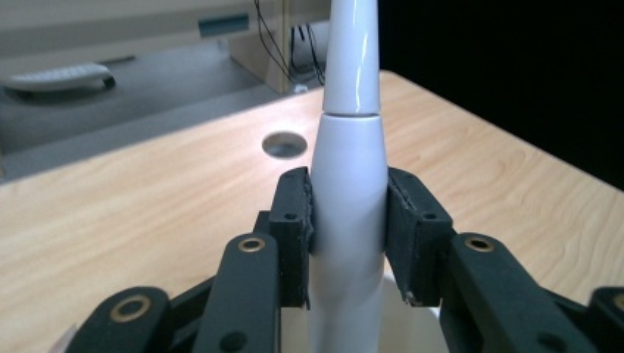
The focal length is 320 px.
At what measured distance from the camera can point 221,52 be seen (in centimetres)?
206.3

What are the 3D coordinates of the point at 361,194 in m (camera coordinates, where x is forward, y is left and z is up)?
(0.089, -0.014, -0.005)

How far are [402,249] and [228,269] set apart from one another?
1.78 inches

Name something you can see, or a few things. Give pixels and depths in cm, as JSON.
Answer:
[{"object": "electric toothbrush", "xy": [349, 183], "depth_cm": 8.8}]

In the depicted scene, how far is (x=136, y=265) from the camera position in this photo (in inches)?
9.22

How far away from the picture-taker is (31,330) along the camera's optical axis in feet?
0.650

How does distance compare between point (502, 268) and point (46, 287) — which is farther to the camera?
point (46, 287)

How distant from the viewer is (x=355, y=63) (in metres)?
0.086

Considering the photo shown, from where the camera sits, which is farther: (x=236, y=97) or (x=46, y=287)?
(x=236, y=97)

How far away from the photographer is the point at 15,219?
10.13 inches

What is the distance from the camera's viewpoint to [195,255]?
0.243 metres

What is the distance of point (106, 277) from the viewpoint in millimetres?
226

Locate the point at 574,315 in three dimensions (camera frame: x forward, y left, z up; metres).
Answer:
(0.062, -0.051, -0.027)

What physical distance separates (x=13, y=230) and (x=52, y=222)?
0.083ft

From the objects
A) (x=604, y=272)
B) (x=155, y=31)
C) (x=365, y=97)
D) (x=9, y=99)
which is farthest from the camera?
(x=9, y=99)

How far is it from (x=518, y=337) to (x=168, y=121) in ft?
5.273

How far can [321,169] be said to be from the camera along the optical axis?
0.091m

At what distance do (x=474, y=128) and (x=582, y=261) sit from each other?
0.191 m
